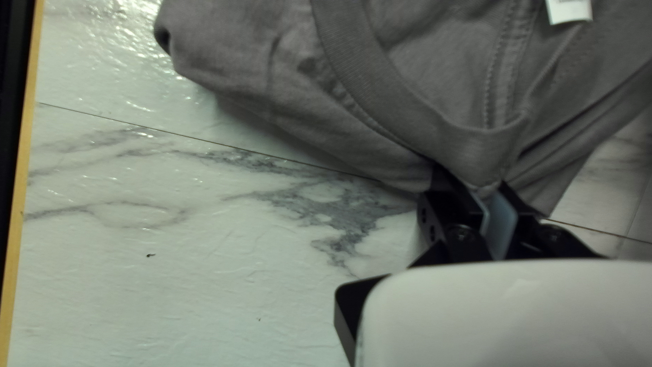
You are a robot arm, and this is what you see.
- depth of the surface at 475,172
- That's 13.8 cm.
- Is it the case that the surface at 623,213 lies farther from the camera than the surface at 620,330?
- yes
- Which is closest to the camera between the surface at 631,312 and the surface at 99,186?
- It's the surface at 631,312.
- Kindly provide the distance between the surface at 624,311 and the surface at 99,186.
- Roughly 19.7 cm in a straight line.
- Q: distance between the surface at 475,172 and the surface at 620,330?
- 8.0 cm
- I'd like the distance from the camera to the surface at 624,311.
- Close to 6.8 cm.
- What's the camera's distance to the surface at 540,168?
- Estimated at 15.7 cm.
